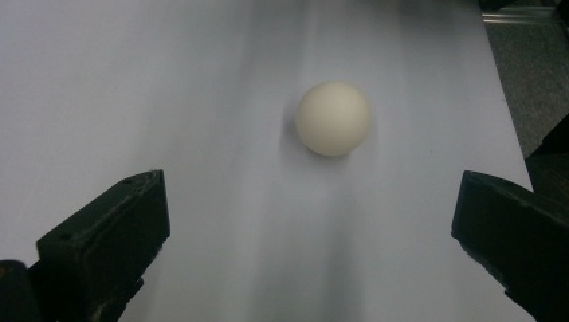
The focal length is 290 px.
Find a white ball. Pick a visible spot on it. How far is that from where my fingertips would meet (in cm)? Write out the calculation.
Where the fingertips would meet: at (309, 180), depth ~ 11.4 cm
White ball: at (334, 110), depth ~ 14.4 cm
Forward = object depth - fingertip depth = 14.4 - 11.4 = 3.0 cm
Right of the fingertips ~ 1.5 cm
Down from the fingertips ~ -3.2 cm
Straight-line distance = sqrt(forward**2 + right**2 + down**2) = sqrt(3.0**2 + 1.5**2 + (-3.2)**2) = 4.6 cm
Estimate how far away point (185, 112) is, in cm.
18.9
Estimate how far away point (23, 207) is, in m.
0.164
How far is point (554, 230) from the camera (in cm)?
6.3
